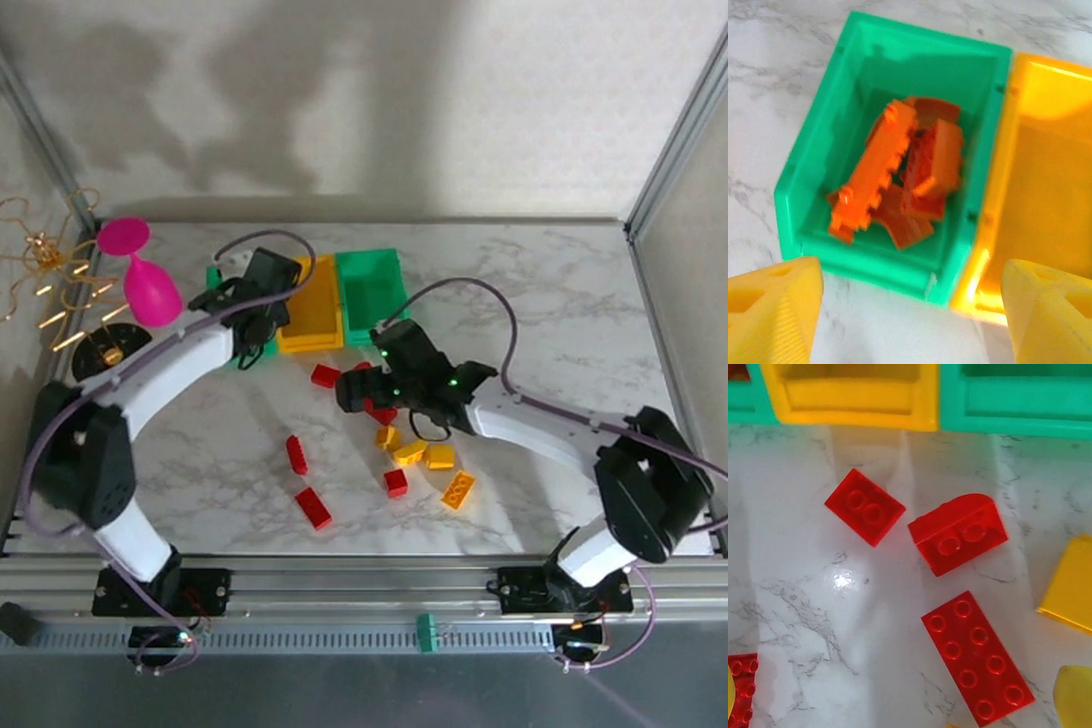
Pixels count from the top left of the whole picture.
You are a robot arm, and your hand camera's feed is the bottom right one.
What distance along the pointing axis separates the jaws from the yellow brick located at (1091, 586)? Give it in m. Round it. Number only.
0.06
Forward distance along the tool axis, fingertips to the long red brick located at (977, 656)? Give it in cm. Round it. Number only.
6
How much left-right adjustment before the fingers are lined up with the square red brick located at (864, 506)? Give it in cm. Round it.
2 to the left
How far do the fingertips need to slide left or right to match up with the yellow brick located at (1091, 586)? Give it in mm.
91 to the right
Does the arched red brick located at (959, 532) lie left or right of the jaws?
right
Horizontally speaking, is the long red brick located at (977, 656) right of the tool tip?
yes
